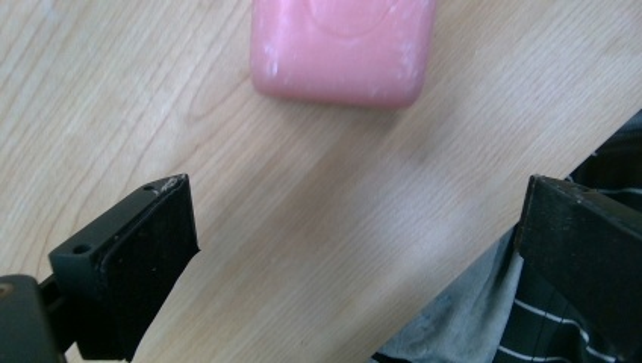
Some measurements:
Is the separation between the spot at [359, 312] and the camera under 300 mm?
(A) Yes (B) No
A
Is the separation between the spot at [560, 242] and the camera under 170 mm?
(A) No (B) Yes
B
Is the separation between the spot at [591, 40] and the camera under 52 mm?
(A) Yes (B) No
B
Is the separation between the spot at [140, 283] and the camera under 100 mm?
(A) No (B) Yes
B
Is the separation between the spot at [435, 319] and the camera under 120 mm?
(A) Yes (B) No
B
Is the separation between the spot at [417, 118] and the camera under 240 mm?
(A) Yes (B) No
A
